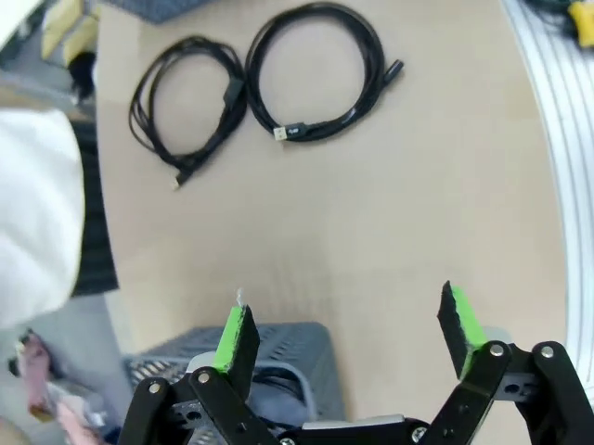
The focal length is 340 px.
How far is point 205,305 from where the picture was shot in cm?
42.0

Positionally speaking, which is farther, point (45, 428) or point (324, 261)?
point (45, 428)

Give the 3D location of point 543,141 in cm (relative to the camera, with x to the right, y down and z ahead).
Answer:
(26.4, -9.3, 28.7)

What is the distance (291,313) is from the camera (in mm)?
385

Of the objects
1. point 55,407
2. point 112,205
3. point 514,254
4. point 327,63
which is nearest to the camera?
point 514,254

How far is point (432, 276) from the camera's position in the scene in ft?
1.099

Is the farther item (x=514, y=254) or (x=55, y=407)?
(x=55, y=407)

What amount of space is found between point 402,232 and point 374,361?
0.496 feet

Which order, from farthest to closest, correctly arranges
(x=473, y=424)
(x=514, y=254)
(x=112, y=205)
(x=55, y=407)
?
(x=55, y=407)
(x=112, y=205)
(x=514, y=254)
(x=473, y=424)

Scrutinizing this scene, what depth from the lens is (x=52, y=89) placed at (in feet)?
4.707

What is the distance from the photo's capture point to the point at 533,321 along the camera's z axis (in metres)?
0.303

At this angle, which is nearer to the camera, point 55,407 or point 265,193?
point 265,193

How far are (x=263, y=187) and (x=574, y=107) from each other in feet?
1.619

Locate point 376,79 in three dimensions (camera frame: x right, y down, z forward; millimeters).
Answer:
(81, -155, 323)

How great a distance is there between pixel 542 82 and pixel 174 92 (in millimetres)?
545

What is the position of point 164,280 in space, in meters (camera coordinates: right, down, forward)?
(-0.184, 0.073, 0.437)

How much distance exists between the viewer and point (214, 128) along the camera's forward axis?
395 mm

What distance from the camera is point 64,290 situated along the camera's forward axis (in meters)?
0.468

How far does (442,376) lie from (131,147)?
20.01 inches

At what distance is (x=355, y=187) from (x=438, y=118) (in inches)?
4.63

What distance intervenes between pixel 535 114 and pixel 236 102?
33.9cm

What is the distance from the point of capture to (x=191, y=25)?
397 millimetres

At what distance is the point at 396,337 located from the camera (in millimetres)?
350
